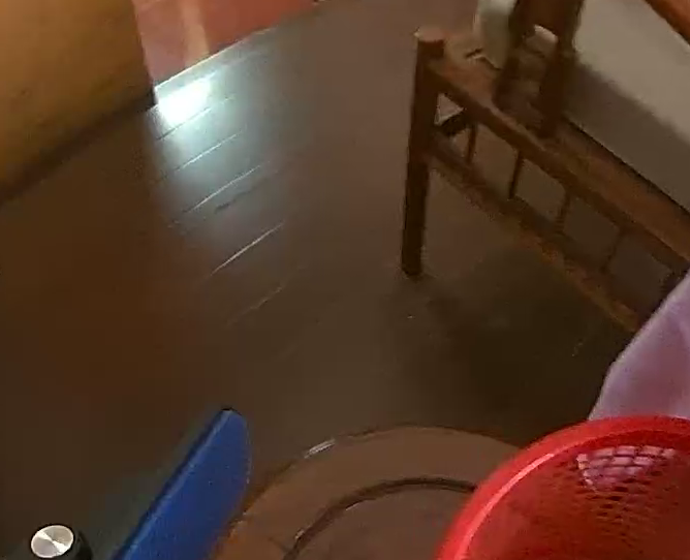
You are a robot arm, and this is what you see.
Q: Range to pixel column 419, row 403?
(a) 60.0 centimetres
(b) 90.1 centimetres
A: (b) 90.1 centimetres
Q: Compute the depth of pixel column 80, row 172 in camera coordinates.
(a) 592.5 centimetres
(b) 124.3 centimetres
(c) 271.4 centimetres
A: (b) 124.3 centimetres
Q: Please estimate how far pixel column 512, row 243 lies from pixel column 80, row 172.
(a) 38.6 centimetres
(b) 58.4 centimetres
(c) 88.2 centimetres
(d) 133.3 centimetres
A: (c) 88.2 centimetres
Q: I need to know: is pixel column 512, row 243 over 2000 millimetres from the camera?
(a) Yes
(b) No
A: (b) No
